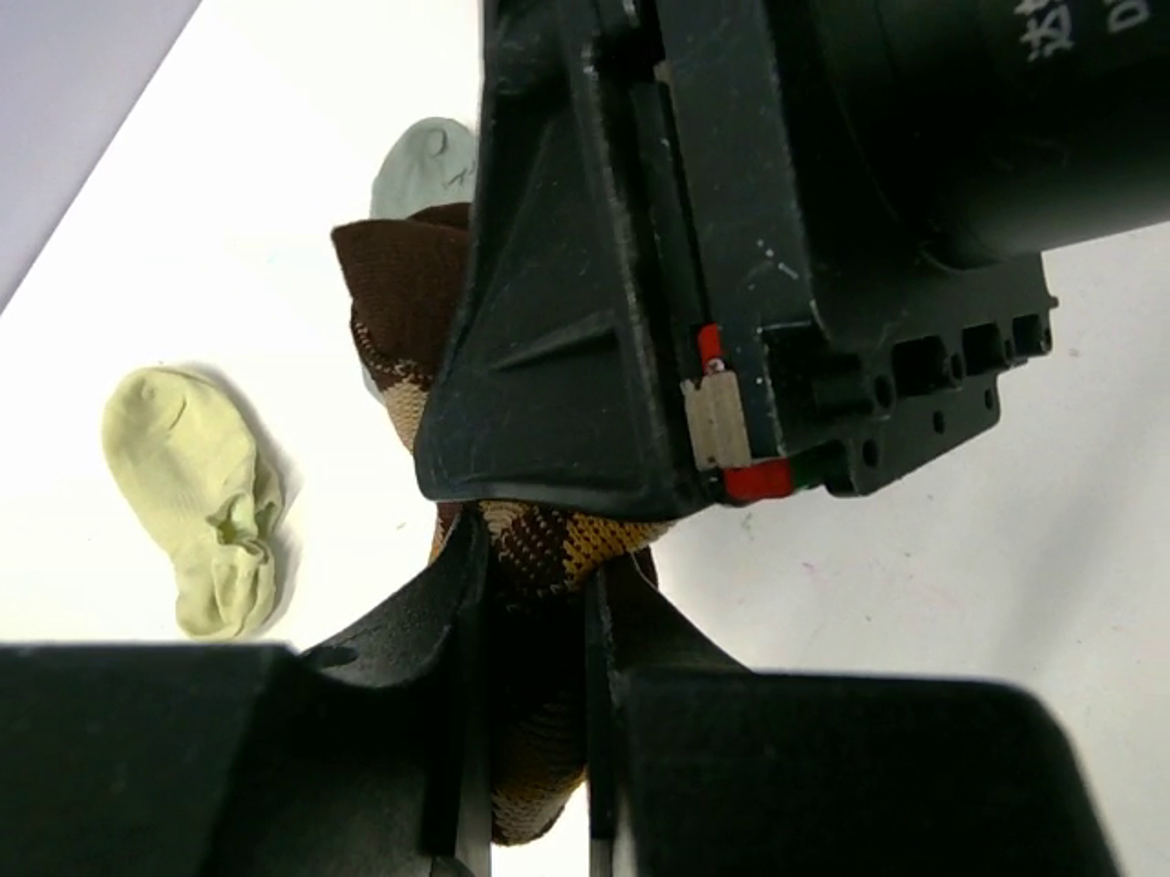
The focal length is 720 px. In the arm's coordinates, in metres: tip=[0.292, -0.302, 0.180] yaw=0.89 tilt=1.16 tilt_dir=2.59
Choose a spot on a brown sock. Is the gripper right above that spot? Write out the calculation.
Brown sock: pixel (542, 620)
Where the gripper would land: (681, 585)
Gap right in the picture: about 0.010 m, after correcting for the viewing angle (in raw pixels, the point is left of the landing spot)
Gap up in the picture: about -0.020 m
Picture right, in the arm's axes = (cos(yaw), sin(yaw)) = (cos(0.89), sin(0.89)) = (0.629, 0.777)
Picture up, in the arm's axes = (-sin(yaw), cos(yaw)) = (-0.777, 0.629)
Move = gap right * picture right + gap up * picture up = 0.010 * (0.629, 0.777) + (-0.020) * (-0.777, 0.629) = (0.022, -0.005) m
New position = tip + move = (0.292, -0.302) + (0.022, -0.005) = (0.314, -0.307) m
Distance to move = sqrt(0.022^2 + (-0.005)^2) = 0.023 m
Lined up (within 0.02 m)? 0.023 >= 0.02, so no
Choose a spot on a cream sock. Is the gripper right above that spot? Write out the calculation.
Cream sock: pixel (192, 475)
Where the gripper would land: (681, 585)
Gap right in the picture: about -0.258 m
Gap up in the picture: about 0.058 m
Picture right, in the arm's axes = (cos(yaw), sin(yaw)) = (cos(0.89), sin(0.89)) = (0.629, 0.777)
Picture up, in the arm's axes = (-sin(yaw), cos(yaw)) = (-0.777, 0.629)
Move = gap right * picture right + gap up * picture up = -0.258 * (0.629, 0.777) + 0.058 * (-0.777, 0.629) = (-0.207, -0.164) m
New position = tip + move = (0.292, -0.302) + (-0.207, -0.164) = (0.085, -0.466) m
Distance to move = sqrt((-0.207)^2 + (-0.164)^2) = 0.264 m
Lined up (within 0.02 m)? 0.264 >= 0.02, so no
